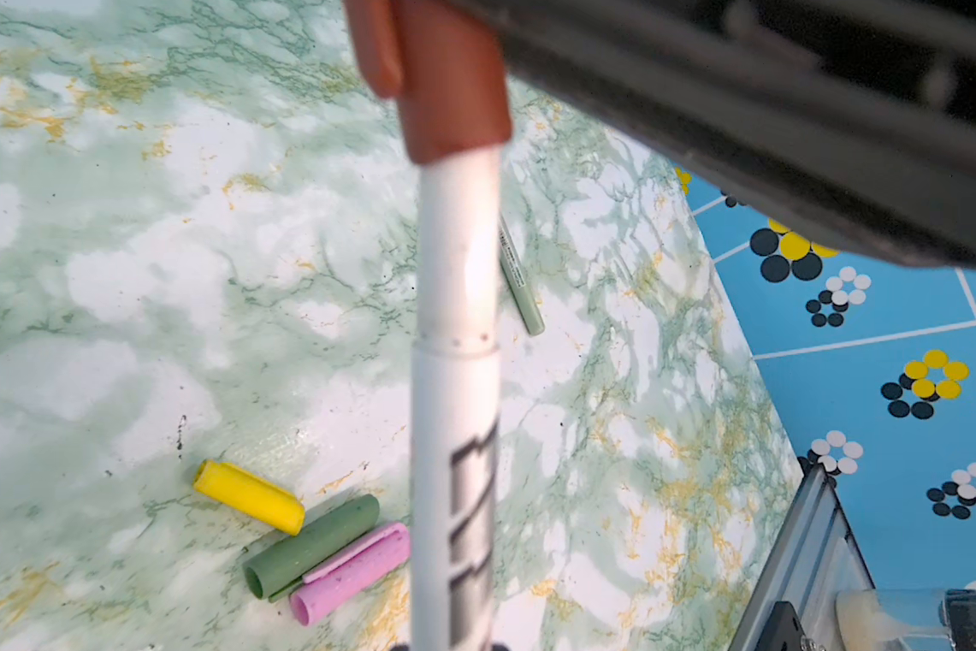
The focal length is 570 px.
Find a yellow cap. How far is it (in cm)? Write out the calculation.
Position in the image: (250, 496)
Edge pixels: (198, 470), (305, 521)
Apparent size = √((305 − 198)² + (521 − 470)²) = 119 px
Real size ≈ 4.2 cm
Depth = focal length × real size / apparent size = 570 × 4.2 / 119 = 20.1 cm
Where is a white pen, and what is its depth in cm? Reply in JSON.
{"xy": [455, 419], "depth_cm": 6.0}
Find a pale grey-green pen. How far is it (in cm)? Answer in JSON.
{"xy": [519, 282], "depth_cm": 35.9}
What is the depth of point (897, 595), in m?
0.514
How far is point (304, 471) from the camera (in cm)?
23.6
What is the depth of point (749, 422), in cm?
54.0
